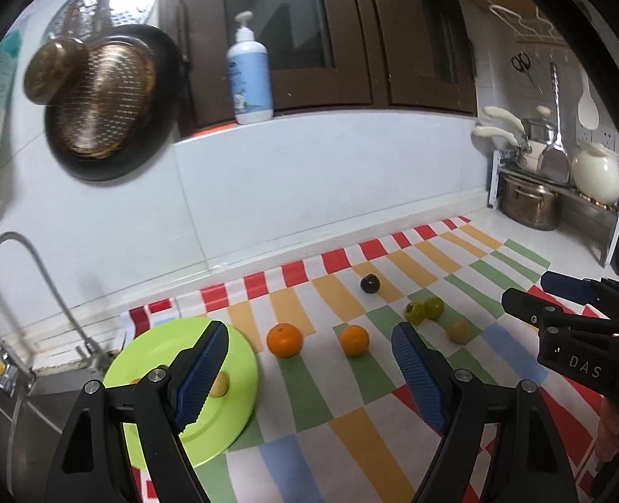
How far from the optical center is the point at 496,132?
1.410 feet

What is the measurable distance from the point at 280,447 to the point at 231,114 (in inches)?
17.66

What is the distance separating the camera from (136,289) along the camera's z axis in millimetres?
342

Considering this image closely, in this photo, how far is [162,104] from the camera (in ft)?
0.765

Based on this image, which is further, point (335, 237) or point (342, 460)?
point (335, 237)

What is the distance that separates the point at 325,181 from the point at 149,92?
0.969 ft

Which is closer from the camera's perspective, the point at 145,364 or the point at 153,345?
the point at 145,364

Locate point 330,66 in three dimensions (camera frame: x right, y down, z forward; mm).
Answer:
(39, -348, 380)

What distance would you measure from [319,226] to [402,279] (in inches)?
6.41

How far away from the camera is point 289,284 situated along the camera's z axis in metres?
0.397

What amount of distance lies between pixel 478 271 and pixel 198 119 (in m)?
0.523

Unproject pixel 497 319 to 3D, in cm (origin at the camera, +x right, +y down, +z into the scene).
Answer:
(25.2, 8.9, 25.9)

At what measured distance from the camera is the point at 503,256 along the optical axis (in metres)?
0.377

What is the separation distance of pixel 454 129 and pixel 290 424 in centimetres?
61.4

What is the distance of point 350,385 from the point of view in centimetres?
22.9

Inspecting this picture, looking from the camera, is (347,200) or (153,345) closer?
(153,345)

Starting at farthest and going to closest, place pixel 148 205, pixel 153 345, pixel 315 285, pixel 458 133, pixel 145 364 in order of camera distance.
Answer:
pixel 458 133 > pixel 315 285 > pixel 148 205 > pixel 153 345 > pixel 145 364

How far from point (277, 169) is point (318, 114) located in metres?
0.110

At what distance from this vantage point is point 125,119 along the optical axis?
0.210 metres

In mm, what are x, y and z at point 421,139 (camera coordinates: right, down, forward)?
(223, -225, 433)

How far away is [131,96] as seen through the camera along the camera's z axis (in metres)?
0.199

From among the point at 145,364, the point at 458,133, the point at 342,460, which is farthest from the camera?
the point at 458,133

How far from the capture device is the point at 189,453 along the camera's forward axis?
0.509 ft
